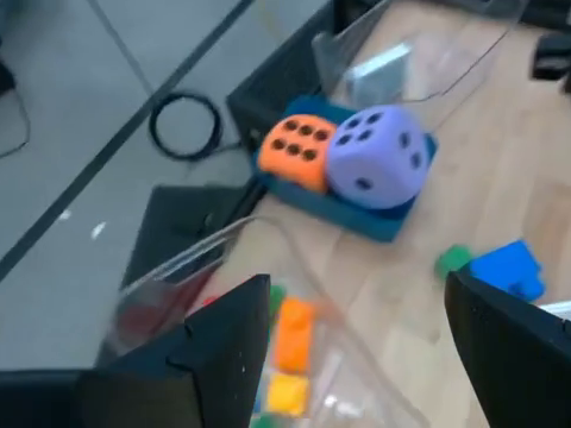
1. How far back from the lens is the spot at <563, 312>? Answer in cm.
34.8 centimetres or so.
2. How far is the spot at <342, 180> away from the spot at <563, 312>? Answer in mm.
Somewhere around 252 millimetres.
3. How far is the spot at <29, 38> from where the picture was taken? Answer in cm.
Its depth is about 225.4 centimetres.
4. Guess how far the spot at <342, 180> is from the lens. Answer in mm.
The spot at <342, 180> sits about 387 millimetres away.
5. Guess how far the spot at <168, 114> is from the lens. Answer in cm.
Approximately 167.4 centimetres.
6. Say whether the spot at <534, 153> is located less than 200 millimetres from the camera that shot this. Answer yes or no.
No
